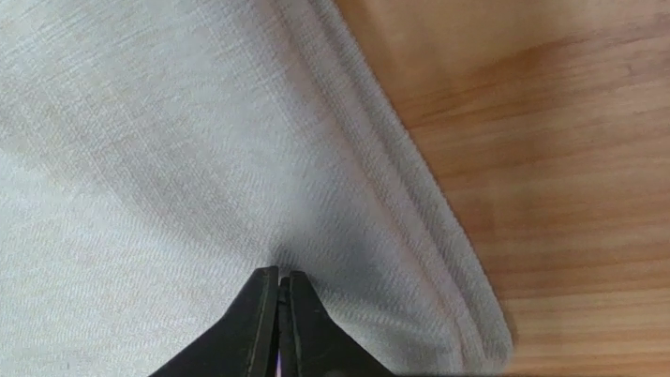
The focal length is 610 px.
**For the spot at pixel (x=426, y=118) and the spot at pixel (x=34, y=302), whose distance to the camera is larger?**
the spot at pixel (x=34, y=302)

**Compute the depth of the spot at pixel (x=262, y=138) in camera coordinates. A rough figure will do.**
about 0.14 m

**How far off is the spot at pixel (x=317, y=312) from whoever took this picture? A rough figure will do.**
about 0.11 m

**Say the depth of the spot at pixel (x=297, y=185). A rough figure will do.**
about 0.14 m

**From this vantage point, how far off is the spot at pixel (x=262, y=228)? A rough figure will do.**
about 0.15 m

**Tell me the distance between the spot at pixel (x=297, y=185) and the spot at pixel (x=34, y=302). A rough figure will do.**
about 0.11 m

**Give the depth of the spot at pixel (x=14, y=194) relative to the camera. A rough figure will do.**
about 0.17 m

